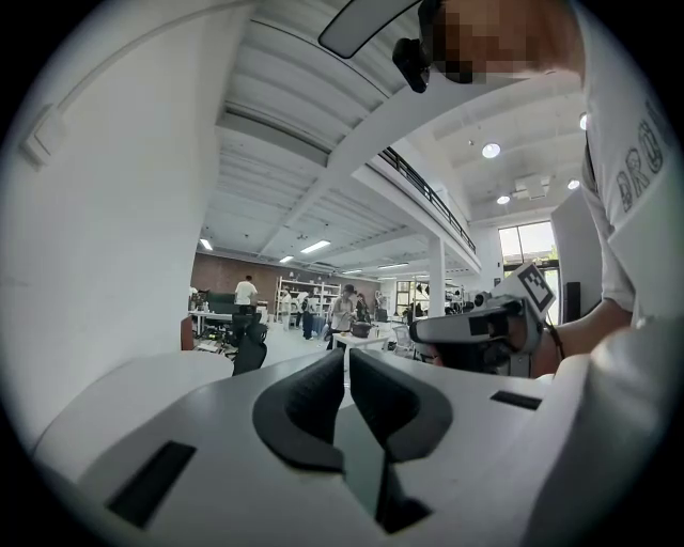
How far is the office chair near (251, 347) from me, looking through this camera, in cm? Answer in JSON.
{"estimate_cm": 125.5}
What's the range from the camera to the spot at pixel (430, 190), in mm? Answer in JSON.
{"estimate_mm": 3231}
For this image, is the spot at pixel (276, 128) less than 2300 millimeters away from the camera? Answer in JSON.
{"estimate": true}
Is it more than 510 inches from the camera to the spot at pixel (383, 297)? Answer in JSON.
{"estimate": false}
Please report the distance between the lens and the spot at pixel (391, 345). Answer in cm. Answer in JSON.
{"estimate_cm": 415.2}
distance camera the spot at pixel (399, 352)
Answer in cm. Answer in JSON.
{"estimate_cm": 265.9}
